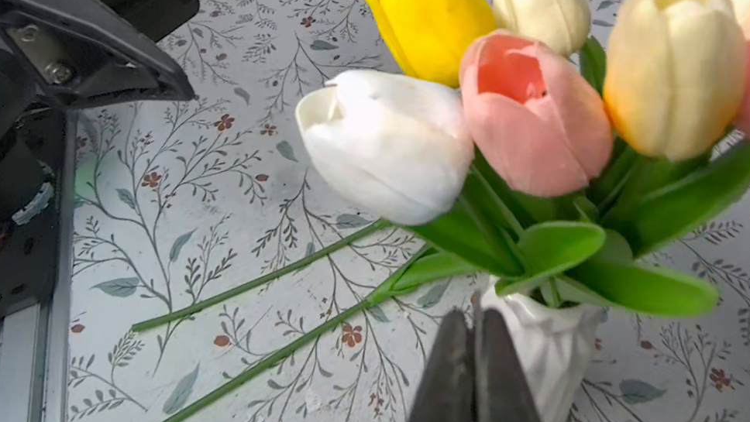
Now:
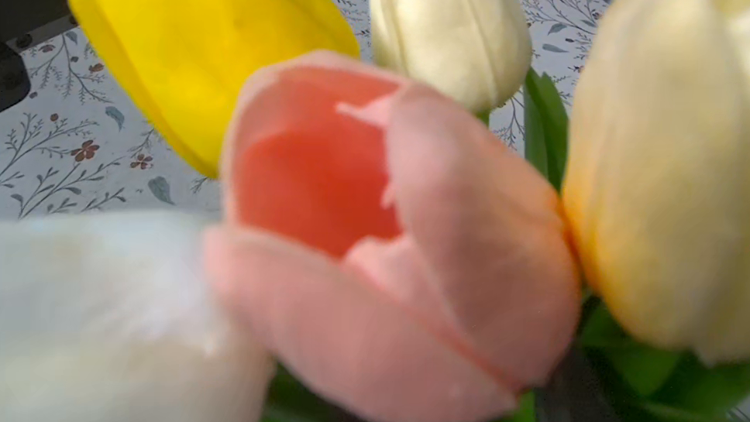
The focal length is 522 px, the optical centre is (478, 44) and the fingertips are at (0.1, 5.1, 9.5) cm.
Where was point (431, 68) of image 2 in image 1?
[534, 31]
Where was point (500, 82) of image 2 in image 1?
[573, 38]
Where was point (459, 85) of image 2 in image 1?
[551, 40]
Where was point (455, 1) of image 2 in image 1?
out of view
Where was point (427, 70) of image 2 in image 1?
[531, 32]
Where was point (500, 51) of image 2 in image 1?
[572, 21]
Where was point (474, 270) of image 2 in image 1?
[571, 110]
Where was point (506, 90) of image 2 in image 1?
[576, 43]
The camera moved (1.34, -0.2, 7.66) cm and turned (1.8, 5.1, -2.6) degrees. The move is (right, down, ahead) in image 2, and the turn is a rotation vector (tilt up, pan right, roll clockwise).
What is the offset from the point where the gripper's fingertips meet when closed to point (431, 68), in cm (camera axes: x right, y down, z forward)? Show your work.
Same point in image 1: (534, 31)
Lens distortion: small
Without the rotation = (534, 31) rotated by (-1.8, -5.1, 2.6) degrees = (487, 49)
Disparity in x = 487 - 431 = 56 px
Pixels from centre = 487 - 478 = 9 px
Depth = (focal length · move right - pixels from centre · move ahead) / disparity = (522 · 1.34 - 9 · 7.66) / 56 = (699.48 - 68.94) / 56 = 630.54 / 56 = 11.3 cm
Right of the camera = (x - centre x) · depth / focal length = (431 - 478) · 11.3 / 522 = -1.0 cm
Down from the camera = (y - centre y) · depth / focal length = (68 - 44) · 11.3 / 522 = 0.5 cm
Offset = (right, down, depth) - fingertips = (-1.0, 0.5, 11.3) - (0.1, 5.1, 9.5) = (-1.1, -4.6, 1.8) cm
If I closed now, would that point be between the fingertips? no
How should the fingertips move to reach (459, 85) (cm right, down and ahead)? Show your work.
Same point in image 1: (551, 40)
Lens distortion: small
Without the rotation = (551, 40) rotated by (-1.8, -5.1, 2.6) degrees = (504, 59)
Disparity in x = 504 - 459 = 45 px
Pixels from centre = 504 - 478 = 26 px
Depth = (focal length · move right - pixels from centre · move ahead) / disparity = (522 · 1.34 - 26 · 7.66) / 45 = (699.48 - 199.16) / 45 = 500.32 / 45 = 11.1 cm
Right of the camera = (x - centre x) · depth / focal length = (459 - 478) · 11.1 / 522 = -0.4 cm
Down from the camera = (y - centre y) · depth / focal length = (85 - 44) · 11.1 / 522 = 0.9 cm
Offset = (right, down, depth) - fingertips = (-0.4, 0.9, 11.1) - (0.1, 5.1, 9.5) = (-0.5, -4.2, 1.6) cm
If I closed now, would that point be between the fingertips? no
